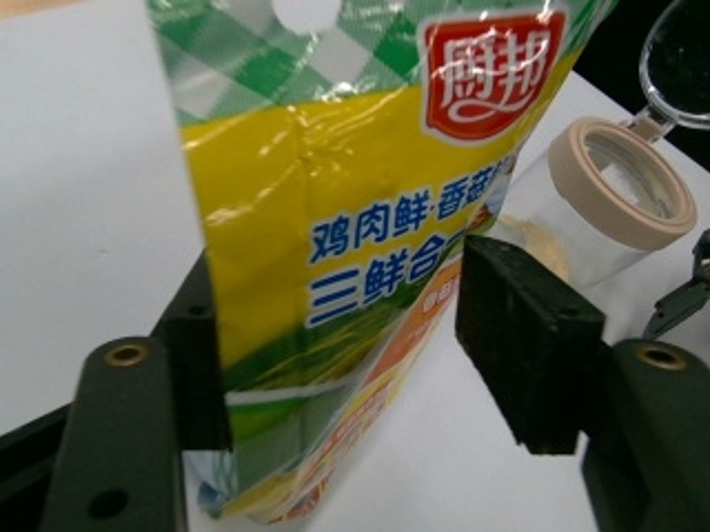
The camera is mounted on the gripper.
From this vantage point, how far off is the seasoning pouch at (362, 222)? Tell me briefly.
Seen from the camera, the seasoning pouch at (362, 222) lies at a depth of 68 millimeters.
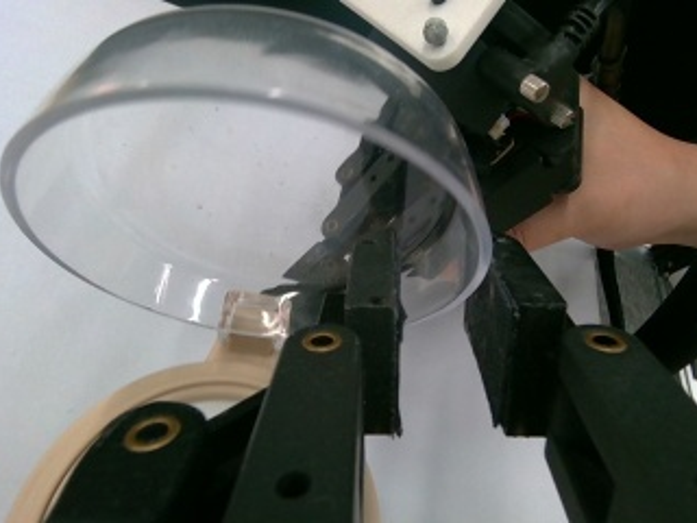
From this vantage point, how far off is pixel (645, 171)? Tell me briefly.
Seen from the camera, pixel (645, 171) lies at a depth of 176 millimeters.
